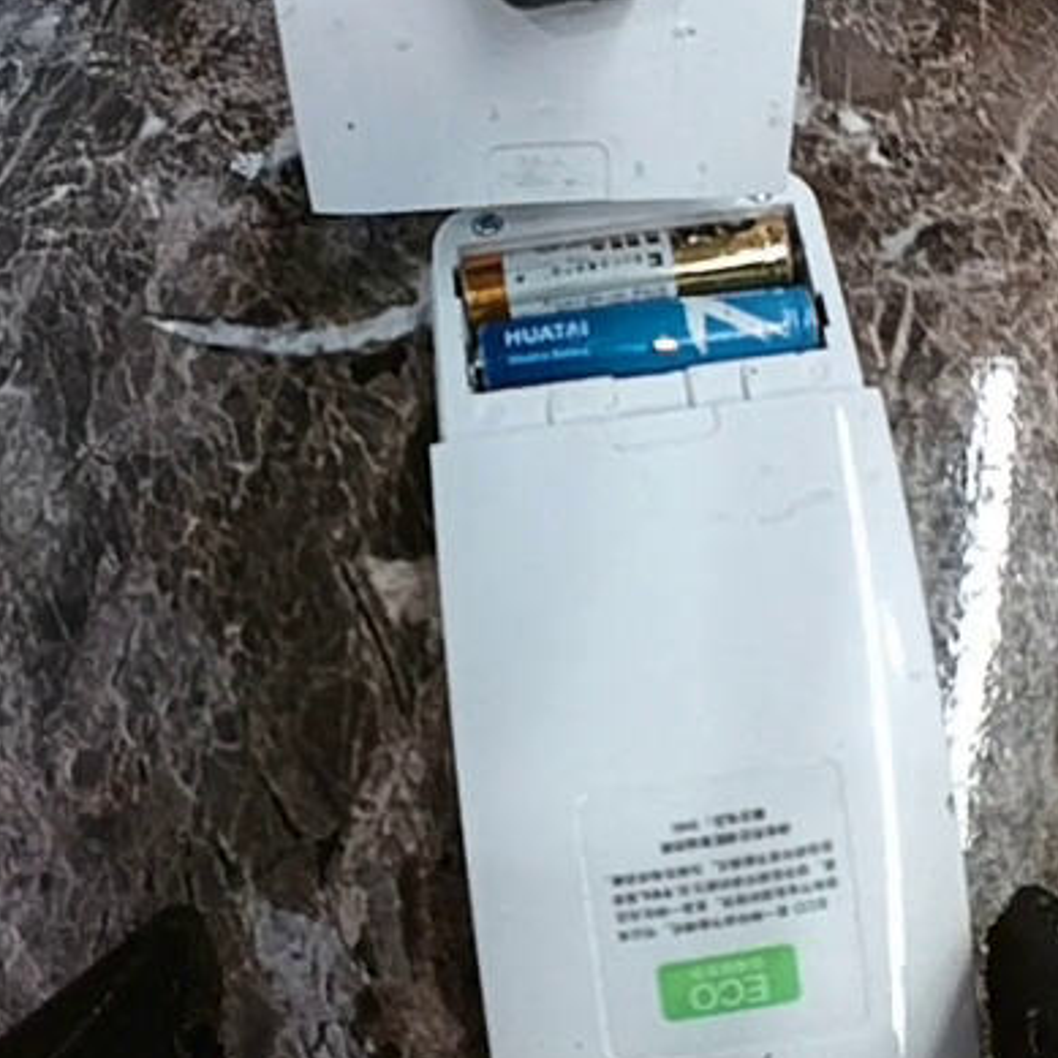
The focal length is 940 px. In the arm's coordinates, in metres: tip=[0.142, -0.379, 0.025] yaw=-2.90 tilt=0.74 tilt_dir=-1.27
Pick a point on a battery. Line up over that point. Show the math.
Battery: pixel (659, 335)
Going straight down, the gripper lands at: (608, 963)
Offset right in the picture ≈ 0.008 m
Offset up in the picture ≈ 0.073 m
Picture right, in the arm's axes = (cos(yaw), sin(yaw)) = (cos(-2.90), sin(-2.90)) = (-0.971, -0.239)
Picture up, in the arm's axes = (-sin(yaw), cos(yaw)) = (0.239, -0.971)
Move = offset right × picture right + offset up × picture up = 0.008 × (-0.971, -0.239) + 0.073 × (0.239, -0.971) = (0.010, -0.073) m
Goal = tip + move = (0.142, -0.379) + (0.010, -0.073) = (0.152, -0.452) m
Distance to move = √(0.010² + (-0.073)²) = 0.074 m
Lined up before moving (within 0.02 m)? 0.074 ≥ 0.02, so no
